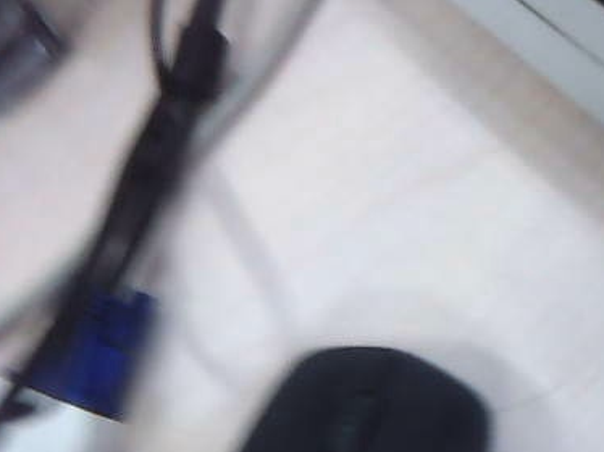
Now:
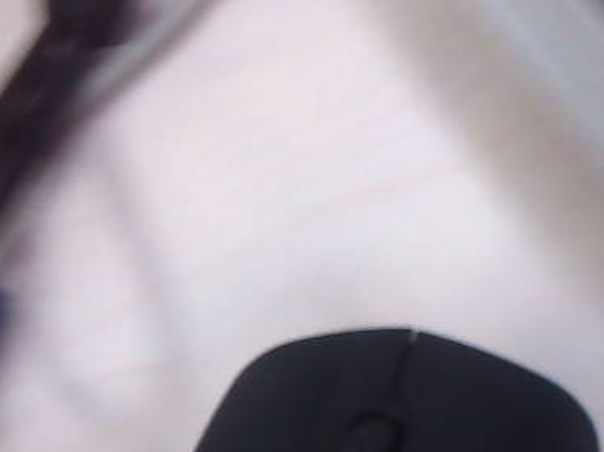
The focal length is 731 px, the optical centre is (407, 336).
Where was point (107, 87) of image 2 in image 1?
[214, 132]
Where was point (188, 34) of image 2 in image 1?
[269, 84]
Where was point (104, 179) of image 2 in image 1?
[217, 204]
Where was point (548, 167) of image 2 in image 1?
[566, 140]
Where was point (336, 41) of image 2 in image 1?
[385, 69]
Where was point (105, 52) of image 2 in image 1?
[209, 107]
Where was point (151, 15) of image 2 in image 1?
[240, 73]
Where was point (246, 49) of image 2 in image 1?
[315, 87]
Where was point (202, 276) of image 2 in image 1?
[300, 267]
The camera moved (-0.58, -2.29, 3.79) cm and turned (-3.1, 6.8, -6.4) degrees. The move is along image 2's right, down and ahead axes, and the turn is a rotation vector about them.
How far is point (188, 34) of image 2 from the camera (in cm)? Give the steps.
Match in image 1: (269, 84)
Lens distortion: small
With the camera's turn undone = (269, 84) rotated by (3.1, -6.8, 6.4) degrees = (206, 11)
Shift in y = 11 − 34 = -23 px
Pixels from centre = 11 − 336 = -325 px
Depth = (focal length × move down − pixels from centre × move ahead) ÷ shift = (731 × (-2.29) − (-325) × 3.79) ÷ (-23) = (-1673.99 − (-1231.75)) ÷ (-23) = -442.24 ÷ (-23) = 19.2 cm
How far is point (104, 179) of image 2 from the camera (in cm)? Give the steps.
Match in image 1: (217, 204)
Lens distortion: small
With the camera's turn undone = (217, 204) rotated by (3.1, -6.8, 6.4) degrees = (137, 130)
Shift in y = 130 − 179 = -49 px
Pixels from centre = 130 − 336 = -206 px
Depth = (focal length × move down − pixels from centre × move ahead) ÷ shift = (731 × (-2.29) − (-206) × 3.79) ÷ (-49) = (-1673.99 − (-780.74)) ÷ (-49) = -893.25 ÷ (-49) = 18.2 cm
